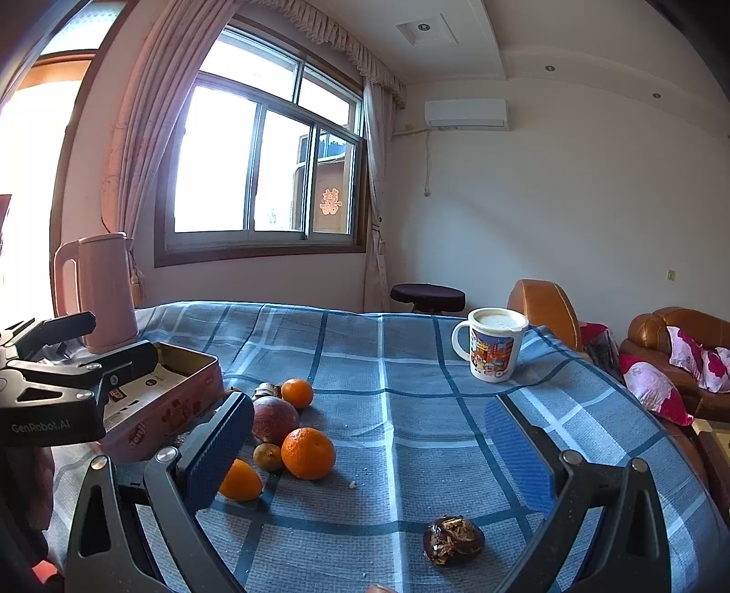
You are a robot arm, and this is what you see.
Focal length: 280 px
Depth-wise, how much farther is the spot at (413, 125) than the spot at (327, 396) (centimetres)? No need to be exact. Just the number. 194
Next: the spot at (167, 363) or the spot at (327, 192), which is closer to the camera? spot at (167, 363)
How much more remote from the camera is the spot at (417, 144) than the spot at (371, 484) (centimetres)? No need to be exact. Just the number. 212
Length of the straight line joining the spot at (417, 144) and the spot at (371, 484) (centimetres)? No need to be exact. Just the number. 281
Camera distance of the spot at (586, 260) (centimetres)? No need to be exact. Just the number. 180
